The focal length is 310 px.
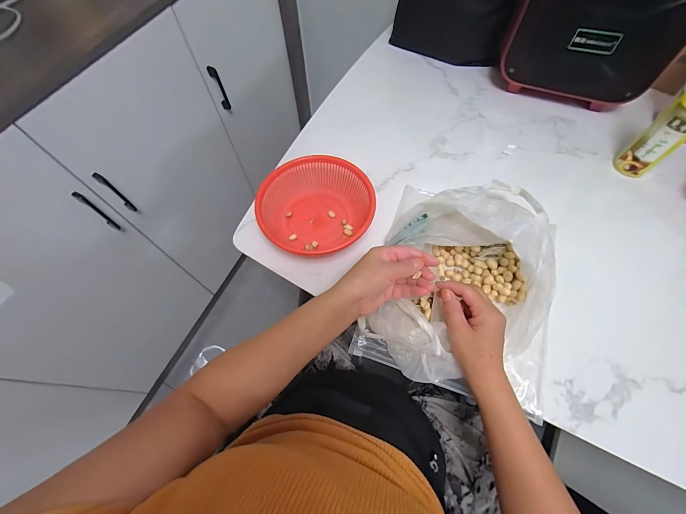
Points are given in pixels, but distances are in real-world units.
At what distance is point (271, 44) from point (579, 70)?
83.5 centimetres

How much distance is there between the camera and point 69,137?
54.0 centimetres

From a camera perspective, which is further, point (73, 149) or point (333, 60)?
point (333, 60)

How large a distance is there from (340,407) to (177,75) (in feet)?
2.482

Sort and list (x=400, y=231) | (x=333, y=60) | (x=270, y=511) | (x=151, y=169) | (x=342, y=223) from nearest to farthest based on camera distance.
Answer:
(x=270, y=511) < (x=400, y=231) < (x=342, y=223) < (x=151, y=169) < (x=333, y=60)

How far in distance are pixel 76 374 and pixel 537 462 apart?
1.070 metres

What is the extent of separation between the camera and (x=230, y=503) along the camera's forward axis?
20.3cm

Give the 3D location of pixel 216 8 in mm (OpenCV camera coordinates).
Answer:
(-302, -594, 731)

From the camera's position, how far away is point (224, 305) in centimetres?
123.3

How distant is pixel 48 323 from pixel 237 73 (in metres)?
0.784

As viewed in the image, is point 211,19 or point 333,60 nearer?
point 211,19

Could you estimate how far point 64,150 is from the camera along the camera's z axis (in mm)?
541

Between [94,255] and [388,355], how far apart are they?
0.715 meters

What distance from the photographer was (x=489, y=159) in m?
0.569

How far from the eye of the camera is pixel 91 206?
629 mm

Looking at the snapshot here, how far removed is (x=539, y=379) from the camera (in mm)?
394

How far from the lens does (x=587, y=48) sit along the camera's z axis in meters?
0.529

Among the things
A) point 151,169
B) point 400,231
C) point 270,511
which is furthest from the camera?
point 151,169

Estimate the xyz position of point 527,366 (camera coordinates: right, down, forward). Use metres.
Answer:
(0.240, 0.142, 0.398)

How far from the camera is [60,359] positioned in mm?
781

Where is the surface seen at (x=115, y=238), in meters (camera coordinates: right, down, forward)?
(-0.542, -0.043, 0.730)

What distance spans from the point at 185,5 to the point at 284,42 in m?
0.420

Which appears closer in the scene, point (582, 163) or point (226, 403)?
point (226, 403)
